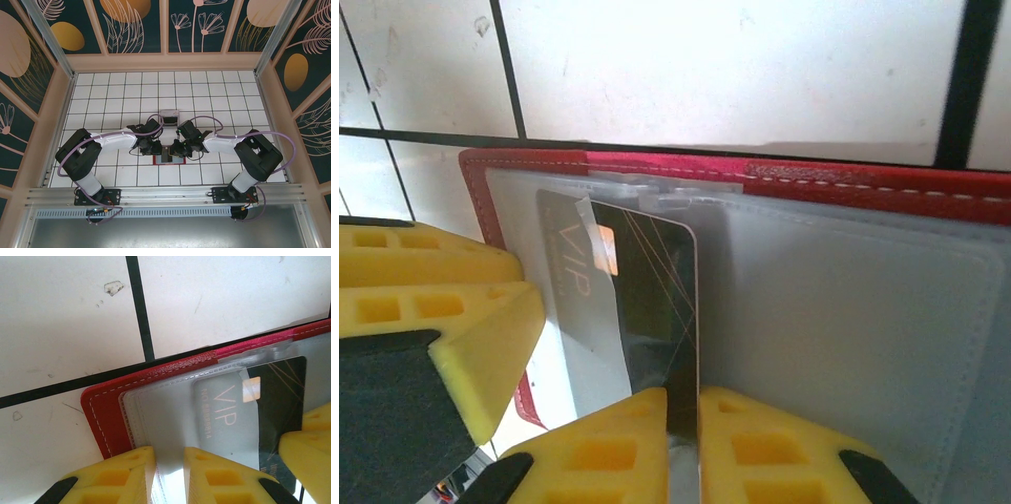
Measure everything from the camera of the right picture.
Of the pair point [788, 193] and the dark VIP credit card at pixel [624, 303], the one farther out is the dark VIP credit card at pixel [624, 303].
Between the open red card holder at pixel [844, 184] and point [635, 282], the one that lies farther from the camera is point [635, 282].
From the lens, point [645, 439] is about 2.7 inches away.
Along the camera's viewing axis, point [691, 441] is 3.7 inches out.
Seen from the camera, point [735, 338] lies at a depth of 3.2 inches.
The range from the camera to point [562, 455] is 2.5 inches.
